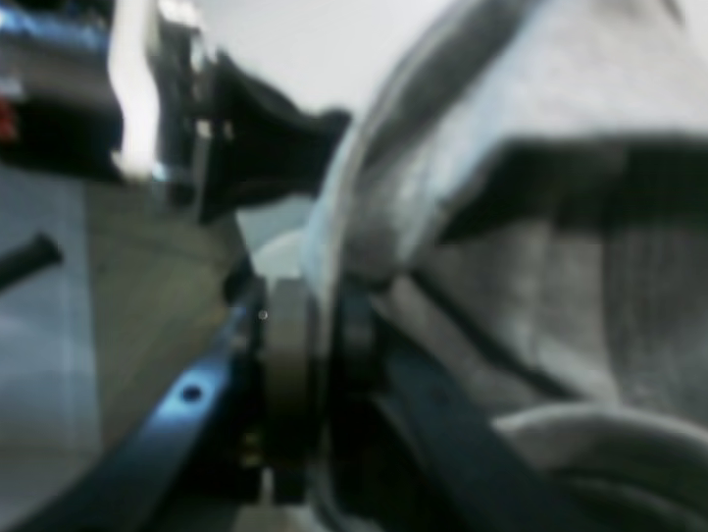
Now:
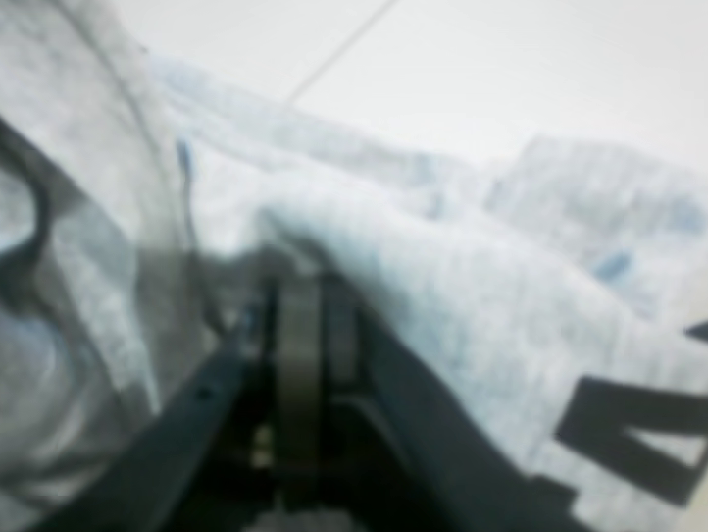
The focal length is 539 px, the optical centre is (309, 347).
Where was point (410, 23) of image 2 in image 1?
out of view
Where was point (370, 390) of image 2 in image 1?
on the gripper
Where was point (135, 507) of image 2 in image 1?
on the gripper
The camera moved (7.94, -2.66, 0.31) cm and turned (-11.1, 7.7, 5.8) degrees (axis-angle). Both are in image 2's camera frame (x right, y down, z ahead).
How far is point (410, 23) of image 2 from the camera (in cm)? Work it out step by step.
Match in image 1: out of view, so can't triangulate
Estimated depth: about 15.3 cm
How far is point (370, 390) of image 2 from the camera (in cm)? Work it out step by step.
Match in image 1: it moves with the camera, so can't triangulate
Estimated depth: about 8.5 cm
